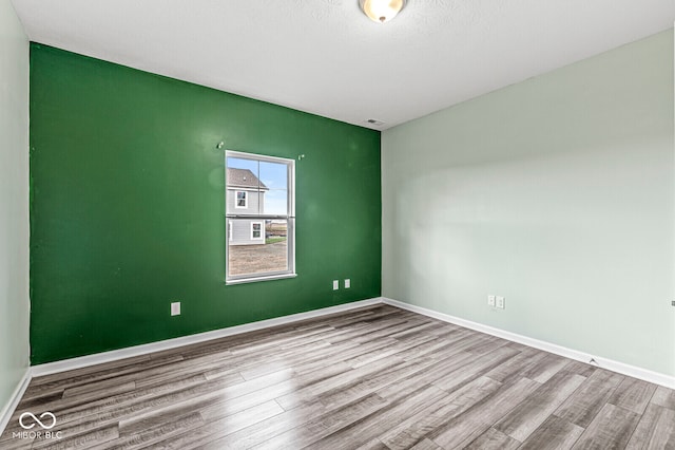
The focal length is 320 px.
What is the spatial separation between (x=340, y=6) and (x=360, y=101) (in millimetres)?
1636

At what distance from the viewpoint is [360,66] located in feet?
9.57

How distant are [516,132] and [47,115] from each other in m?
4.21

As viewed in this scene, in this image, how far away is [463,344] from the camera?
3.17 metres

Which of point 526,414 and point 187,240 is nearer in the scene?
point 526,414

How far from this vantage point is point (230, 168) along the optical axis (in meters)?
3.53

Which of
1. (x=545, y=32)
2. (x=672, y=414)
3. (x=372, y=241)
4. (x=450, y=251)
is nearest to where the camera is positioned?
(x=672, y=414)

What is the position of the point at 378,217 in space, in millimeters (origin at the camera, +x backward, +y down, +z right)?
(-4852, -120, 614)

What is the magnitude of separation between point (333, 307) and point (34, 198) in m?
3.24

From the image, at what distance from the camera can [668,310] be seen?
7.79 feet

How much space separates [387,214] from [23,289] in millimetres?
3951

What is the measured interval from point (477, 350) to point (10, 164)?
12.8 feet

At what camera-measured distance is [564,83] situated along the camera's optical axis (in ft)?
9.50

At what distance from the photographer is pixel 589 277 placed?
2.76 meters

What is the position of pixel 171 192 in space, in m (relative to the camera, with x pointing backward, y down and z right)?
(-3.13, -0.31, -1.62)

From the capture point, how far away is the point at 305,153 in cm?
407

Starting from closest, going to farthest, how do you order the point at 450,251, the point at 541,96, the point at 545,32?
the point at 545,32 < the point at 541,96 < the point at 450,251

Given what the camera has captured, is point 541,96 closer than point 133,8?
No

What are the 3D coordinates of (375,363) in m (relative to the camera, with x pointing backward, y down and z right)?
(-2.77, 1.20, 0.33)

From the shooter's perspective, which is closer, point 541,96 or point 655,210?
point 655,210

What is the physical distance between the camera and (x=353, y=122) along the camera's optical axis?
4.46 meters

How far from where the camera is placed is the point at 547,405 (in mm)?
2133

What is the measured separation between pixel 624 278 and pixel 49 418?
4197 mm
